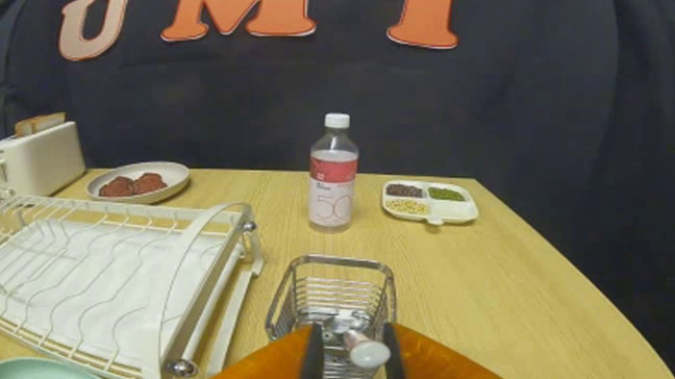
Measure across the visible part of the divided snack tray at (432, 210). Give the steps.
Real span ≈ 15.5 cm
Edges: (381, 199), (476, 206)
Span in the image = √((476 - 381)² + (206 - 199)²) = 95 px
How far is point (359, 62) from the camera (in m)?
0.638
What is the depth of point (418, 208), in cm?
50.6
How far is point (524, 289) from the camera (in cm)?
34.7
